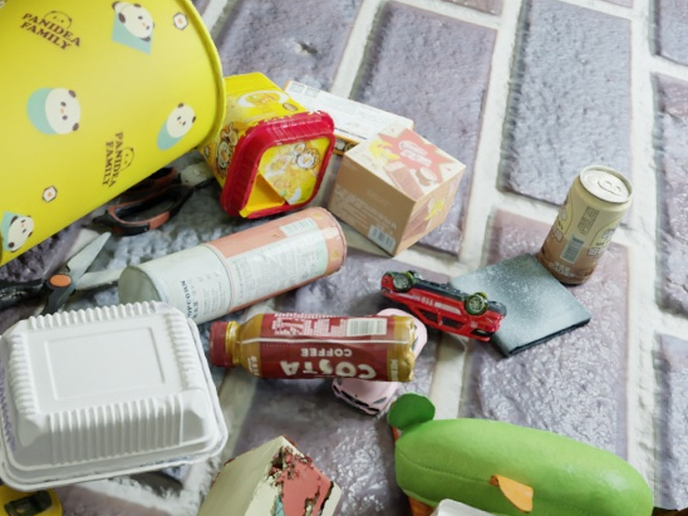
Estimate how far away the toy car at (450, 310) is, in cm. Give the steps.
Opposite edges: (380, 286), (501, 322)
Real span parallel to the image plane ≈ 11.8 cm
Span in pixels = √((501 − 380)² + (322 − 286)²) = 126 px
Focal length ≈ 1150 px
Depth = focal length × real span / span in pixels = 1150 × 11.8 / 126 = 107.7 cm
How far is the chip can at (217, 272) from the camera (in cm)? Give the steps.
Opposite edges: (117, 301), (341, 229)
Real span parallel to the image plane ≈ 21.4 cm
Span in pixels = √((341 − 117)² + (301 − 229)²) = 235 px
Depth = focal length × real span / span in pixels = 1150 × 21.4 / 235 = 104.7 cm
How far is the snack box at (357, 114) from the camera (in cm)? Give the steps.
Opposite edges: (285, 85), (412, 128)
Real span parallel to the image plane ≈ 14.9 cm
Span in pixels = √((412 − 285)² + (128 − 85)²) = 134 px
Depth = focal length × real span / span in pixels = 1150 × 14.9 / 134 = 127.9 cm
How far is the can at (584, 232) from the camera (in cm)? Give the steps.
Opposite edges: (613, 169), (558, 279)
Real span parallel to the image plane ≈ 12.4 cm
Span in pixels = √((613 − 558)² + (279 − 169)²) = 123 px
Depth = focal length × real span / span in pixels = 1150 × 12.4 / 123 = 115.9 cm
